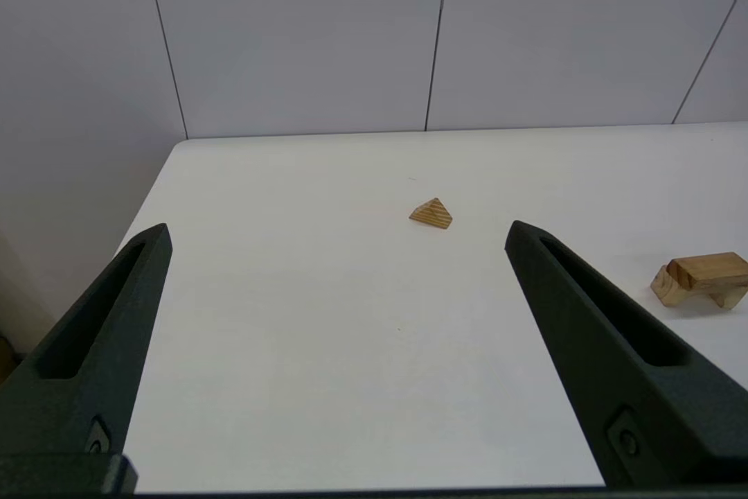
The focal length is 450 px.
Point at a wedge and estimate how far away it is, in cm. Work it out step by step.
Position in the image: (431, 214)
Edges: (417, 207), (452, 217)
Apparent size = sqrt((452 - 417)**2 + (217 - 207)**2) = 36 px
Physical size ~ 4.3 cm
Depth = focal length * physical size / apparent size = 450 * 4.3 / 36 = 53.8 cm
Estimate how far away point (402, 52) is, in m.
0.65
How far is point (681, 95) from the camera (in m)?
0.69
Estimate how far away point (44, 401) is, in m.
0.07
